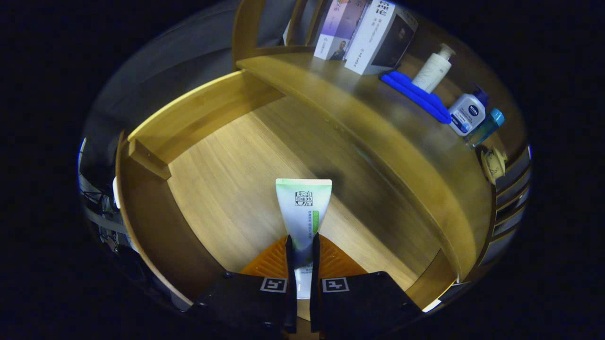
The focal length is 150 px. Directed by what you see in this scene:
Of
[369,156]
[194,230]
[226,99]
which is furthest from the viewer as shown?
[226,99]

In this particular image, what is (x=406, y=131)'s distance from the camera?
0.12 m

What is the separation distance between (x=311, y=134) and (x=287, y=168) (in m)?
0.07

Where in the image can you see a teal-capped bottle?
(487, 125)

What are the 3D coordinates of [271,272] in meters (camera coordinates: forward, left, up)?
(0.077, 0.022, -0.068)

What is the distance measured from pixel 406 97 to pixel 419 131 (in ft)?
0.30

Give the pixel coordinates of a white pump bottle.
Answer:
[434, 68]

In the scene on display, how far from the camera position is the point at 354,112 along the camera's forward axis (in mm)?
125

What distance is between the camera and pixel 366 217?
0.19 meters

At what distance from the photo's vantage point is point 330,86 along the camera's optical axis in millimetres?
141

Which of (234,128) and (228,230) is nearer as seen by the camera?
(228,230)

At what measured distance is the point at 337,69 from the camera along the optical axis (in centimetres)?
16.9

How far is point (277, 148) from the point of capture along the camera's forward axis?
0.694 ft

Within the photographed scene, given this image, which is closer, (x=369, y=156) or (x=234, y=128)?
(x=369, y=156)

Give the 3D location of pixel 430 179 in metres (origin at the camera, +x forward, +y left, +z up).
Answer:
(0.102, -0.107, -0.003)

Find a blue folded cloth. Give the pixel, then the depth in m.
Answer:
[416,94], 0.156 m

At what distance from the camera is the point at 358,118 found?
0.12 metres

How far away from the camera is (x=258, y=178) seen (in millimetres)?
193

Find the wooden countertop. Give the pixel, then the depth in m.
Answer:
(359, 118), 0.122 m

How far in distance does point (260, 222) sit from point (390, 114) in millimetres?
204

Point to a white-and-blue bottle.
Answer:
(468, 113)

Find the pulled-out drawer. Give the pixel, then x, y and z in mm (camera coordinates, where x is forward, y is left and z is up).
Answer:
(227,184), at (184, 104, -12)

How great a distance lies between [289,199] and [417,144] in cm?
13.7
